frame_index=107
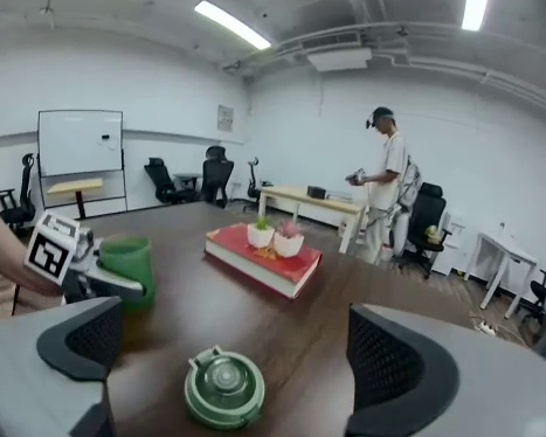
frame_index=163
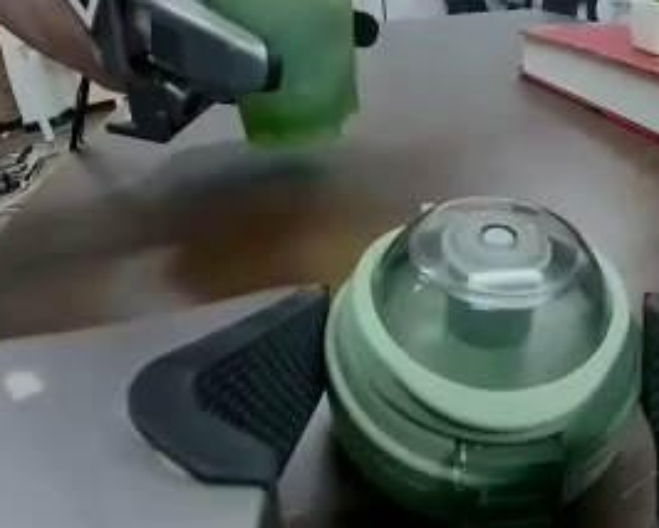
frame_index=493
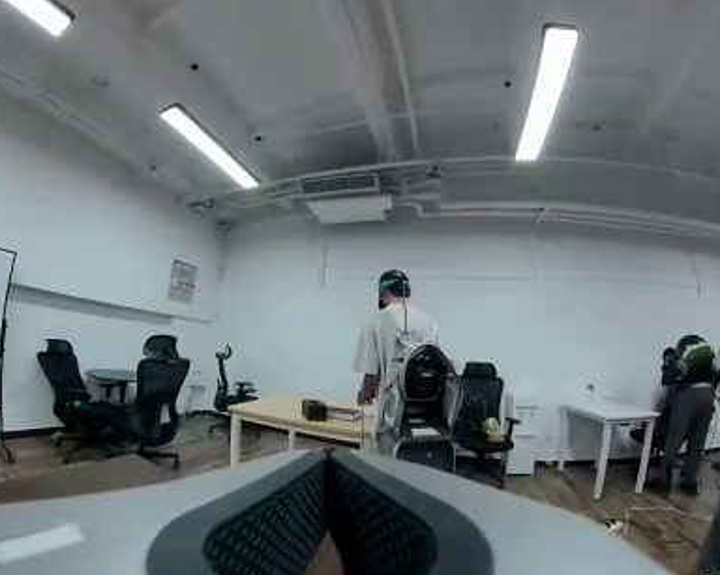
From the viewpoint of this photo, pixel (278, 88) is two hundred thirty-eight centimetres away.
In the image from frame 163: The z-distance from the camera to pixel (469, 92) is thirty-one centimetres.
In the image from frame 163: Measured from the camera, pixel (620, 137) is twenty centimetres away.
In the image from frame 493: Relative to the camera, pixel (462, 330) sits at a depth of three hundred twenty-one centimetres.
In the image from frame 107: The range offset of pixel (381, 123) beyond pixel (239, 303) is one hundred four centimetres.
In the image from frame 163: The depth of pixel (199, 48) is sixteen centimetres.
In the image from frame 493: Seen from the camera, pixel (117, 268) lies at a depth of two hundred sixty-five centimetres.
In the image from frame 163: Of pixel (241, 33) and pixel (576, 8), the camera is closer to pixel (241, 33).
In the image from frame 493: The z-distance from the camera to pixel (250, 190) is three hundred fifty-nine centimetres.
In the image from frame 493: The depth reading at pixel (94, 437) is one hundred eighty-nine centimetres.
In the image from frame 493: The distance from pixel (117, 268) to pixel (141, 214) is seventy-eight centimetres.
